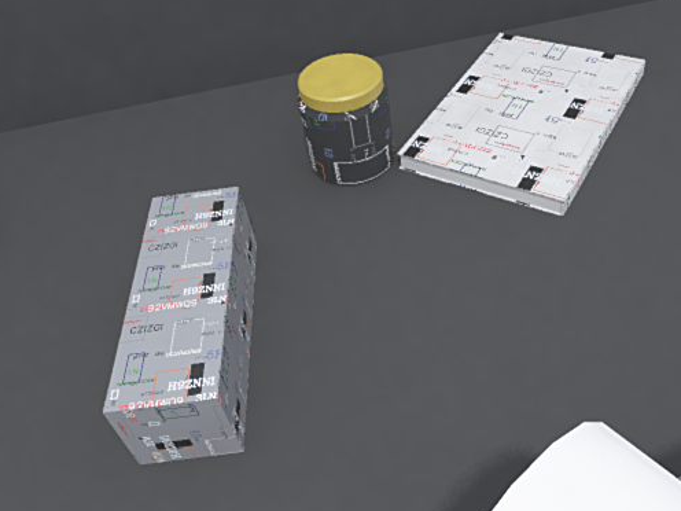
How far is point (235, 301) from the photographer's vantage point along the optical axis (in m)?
0.502

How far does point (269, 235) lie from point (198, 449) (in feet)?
0.682

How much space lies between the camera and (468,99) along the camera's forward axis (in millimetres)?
682

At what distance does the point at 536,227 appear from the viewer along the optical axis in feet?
1.885

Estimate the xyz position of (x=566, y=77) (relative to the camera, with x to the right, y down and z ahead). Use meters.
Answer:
(0.226, -0.178, 0.685)

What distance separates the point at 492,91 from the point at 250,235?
0.288 meters

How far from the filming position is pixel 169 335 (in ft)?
1.519

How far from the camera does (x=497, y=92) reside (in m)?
0.684

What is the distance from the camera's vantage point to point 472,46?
0.783 meters

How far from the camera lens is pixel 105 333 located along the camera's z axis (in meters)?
0.563

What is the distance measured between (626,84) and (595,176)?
4.91 inches

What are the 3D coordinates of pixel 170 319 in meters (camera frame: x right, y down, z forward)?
(-0.112, 0.042, 0.473)

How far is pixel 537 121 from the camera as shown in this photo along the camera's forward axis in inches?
25.31

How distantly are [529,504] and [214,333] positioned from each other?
10.91 inches

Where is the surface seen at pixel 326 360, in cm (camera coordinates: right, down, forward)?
(-1.0, 7.6, 51.3)

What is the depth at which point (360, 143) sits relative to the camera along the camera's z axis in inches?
23.86
